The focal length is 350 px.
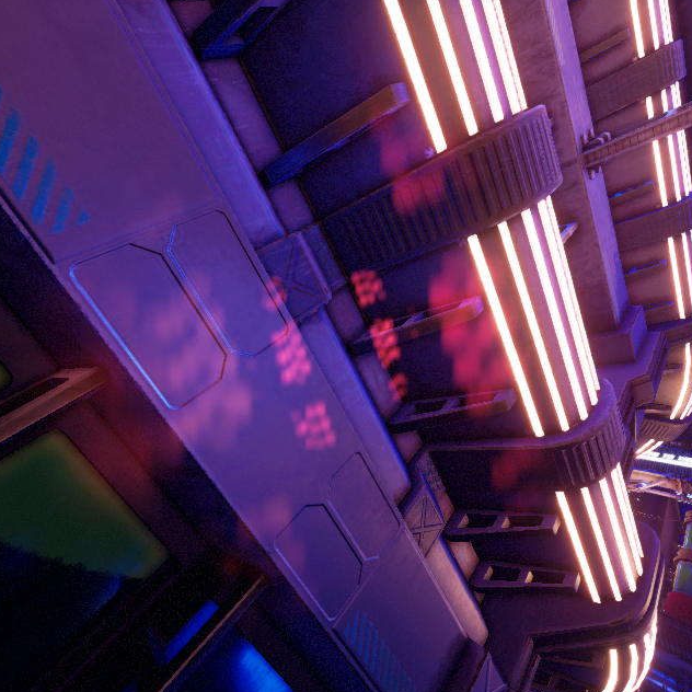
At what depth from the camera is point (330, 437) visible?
169 cm

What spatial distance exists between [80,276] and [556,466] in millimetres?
2709

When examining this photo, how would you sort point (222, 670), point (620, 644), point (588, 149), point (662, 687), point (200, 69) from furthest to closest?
point (662, 687) > point (588, 149) > point (620, 644) > point (222, 670) > point (200, 69)

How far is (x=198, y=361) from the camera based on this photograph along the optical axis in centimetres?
133

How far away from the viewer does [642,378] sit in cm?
423

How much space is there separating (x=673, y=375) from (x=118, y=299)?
7780mm

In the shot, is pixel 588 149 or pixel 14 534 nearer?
pixel 14 534

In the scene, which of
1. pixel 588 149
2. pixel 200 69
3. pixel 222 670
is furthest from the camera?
pixel 588 149

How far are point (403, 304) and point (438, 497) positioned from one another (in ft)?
5.18

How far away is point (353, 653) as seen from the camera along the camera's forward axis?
1.74 meters

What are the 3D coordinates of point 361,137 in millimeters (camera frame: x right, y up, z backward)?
(84, 1116, -1879)

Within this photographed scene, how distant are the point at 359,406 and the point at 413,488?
0.76 metres

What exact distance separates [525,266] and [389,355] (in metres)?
1.03

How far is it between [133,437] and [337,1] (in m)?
2.18

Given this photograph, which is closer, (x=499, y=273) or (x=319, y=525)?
(x=319, y=525)

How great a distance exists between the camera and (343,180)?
2032 millimetres

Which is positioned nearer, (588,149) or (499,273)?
(499,273)

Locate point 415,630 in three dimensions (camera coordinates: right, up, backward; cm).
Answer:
(40, -165, -203)

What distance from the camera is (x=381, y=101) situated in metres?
1.65

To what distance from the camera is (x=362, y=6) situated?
5.26ft

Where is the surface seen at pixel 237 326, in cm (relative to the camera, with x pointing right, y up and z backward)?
(-44, 8, -143)

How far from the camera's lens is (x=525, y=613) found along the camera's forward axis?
9.89 feet

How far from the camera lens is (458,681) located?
2.18 m
